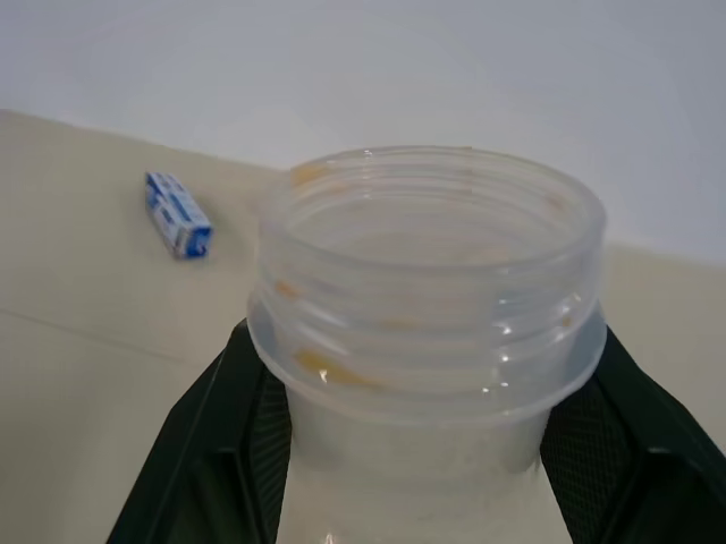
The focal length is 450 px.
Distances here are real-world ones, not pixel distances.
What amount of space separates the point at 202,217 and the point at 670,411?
44.4cm

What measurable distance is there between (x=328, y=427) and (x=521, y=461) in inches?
1.31

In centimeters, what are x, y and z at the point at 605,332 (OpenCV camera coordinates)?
(4.1, 1.0, 7.3)

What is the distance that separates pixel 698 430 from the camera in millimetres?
62

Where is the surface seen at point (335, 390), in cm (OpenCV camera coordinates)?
(-0.3, 1.7, 6.6)

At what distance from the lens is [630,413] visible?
0.062 metres

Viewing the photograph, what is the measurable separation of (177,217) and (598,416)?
1.443ft

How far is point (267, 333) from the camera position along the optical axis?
72 mm

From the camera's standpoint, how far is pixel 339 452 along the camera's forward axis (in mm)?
71

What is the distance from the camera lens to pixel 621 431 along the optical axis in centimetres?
6.2

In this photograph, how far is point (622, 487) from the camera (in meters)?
0.062

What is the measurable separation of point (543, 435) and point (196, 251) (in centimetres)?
42.3

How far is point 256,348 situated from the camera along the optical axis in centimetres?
7.1

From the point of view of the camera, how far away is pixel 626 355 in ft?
0.232

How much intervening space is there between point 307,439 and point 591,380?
0.045m

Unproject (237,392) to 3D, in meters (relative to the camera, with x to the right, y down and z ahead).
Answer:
(-0.017, 0.017, 0.064)

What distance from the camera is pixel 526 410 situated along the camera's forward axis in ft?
0.215
